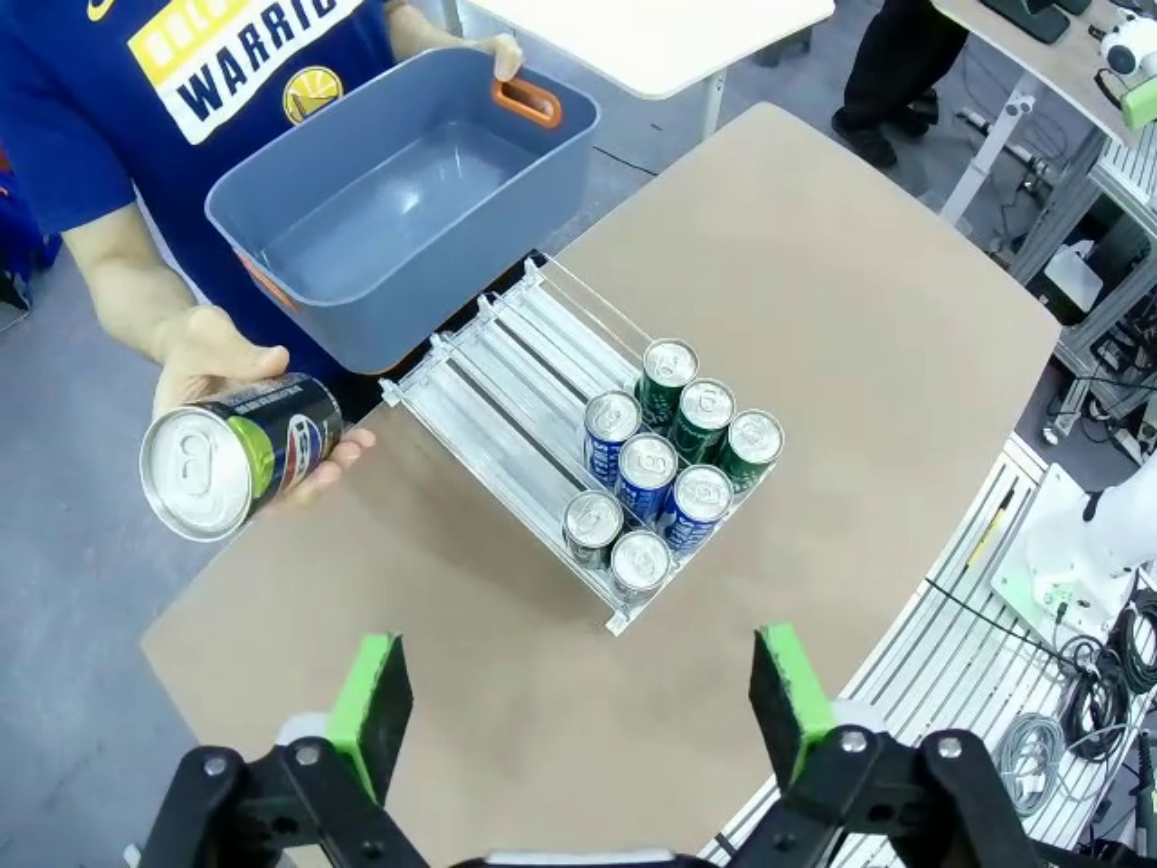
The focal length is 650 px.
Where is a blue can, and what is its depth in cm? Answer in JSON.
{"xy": [700, 496], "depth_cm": 54.5}
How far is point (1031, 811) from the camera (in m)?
0.64
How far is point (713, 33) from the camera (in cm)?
101.6
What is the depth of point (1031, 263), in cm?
151.8
